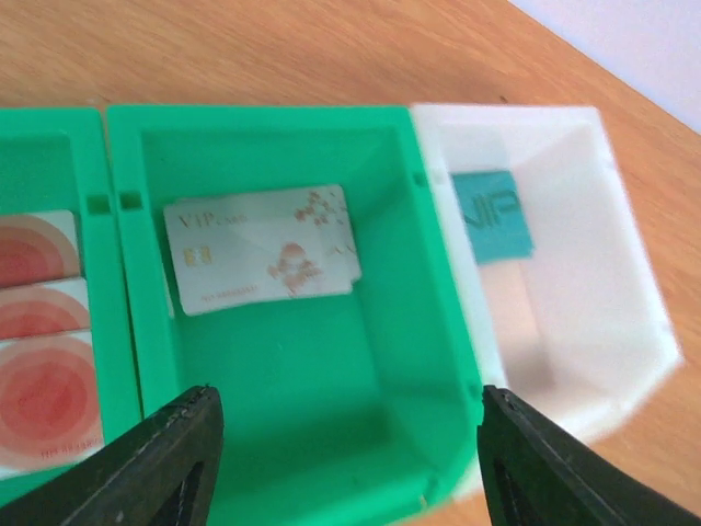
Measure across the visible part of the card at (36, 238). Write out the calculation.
True size ≈ 3.0 cm
Endpoints: (34, 214), (40, 280)
Size in pixels = √((40 − 34)² + (280 − 214)²) = 66 px
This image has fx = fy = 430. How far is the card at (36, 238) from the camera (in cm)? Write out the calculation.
Distance = focal length × true size / size in pixels = 430 × 3.0 / 66 = 19.5 cm
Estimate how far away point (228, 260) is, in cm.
20.9
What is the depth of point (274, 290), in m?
0.214
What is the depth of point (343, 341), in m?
0.231
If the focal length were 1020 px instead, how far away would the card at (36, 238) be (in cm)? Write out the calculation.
Distance = focal length × true size / size in pixels = 1020 × 3.0 / 66 = 46.4 cm
